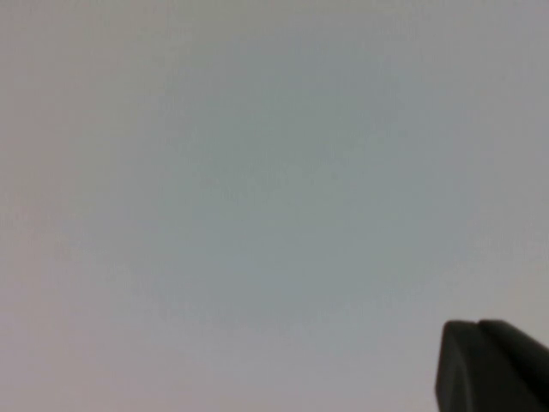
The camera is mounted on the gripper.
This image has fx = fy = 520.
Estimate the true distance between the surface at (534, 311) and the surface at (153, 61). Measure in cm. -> 35.5 centimeters
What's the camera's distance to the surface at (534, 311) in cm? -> 42.3 centimeters
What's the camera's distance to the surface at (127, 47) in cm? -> 38.2 centimeters
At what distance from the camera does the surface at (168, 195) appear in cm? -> 41.4 centimeters
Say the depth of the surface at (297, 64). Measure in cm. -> 37.7 centimeters
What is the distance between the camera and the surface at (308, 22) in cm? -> 36.8 centimeters
